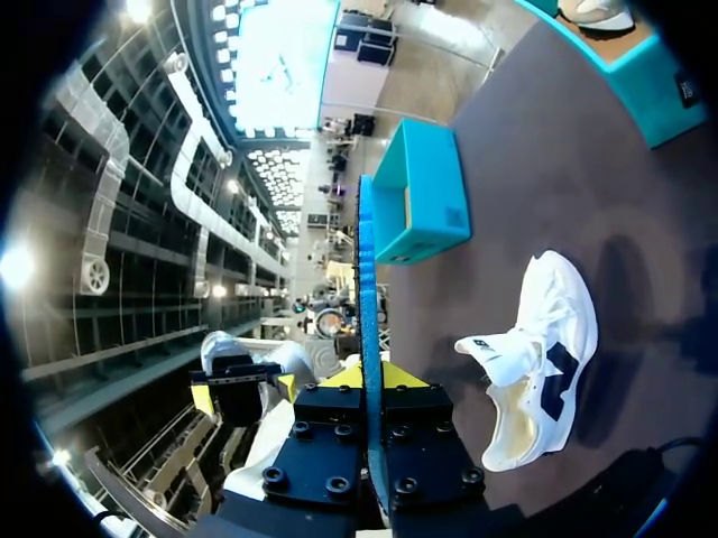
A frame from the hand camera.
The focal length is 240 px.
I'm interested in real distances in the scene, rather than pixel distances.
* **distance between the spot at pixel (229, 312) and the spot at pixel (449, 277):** 717 centimeters
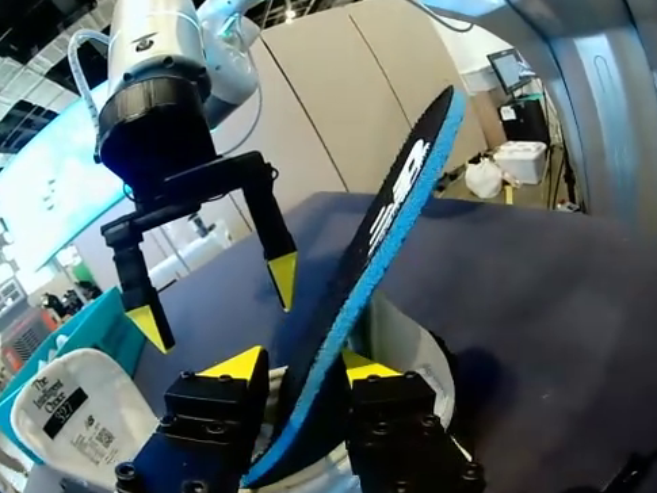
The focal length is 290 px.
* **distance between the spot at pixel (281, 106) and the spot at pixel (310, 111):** 23 centimeters
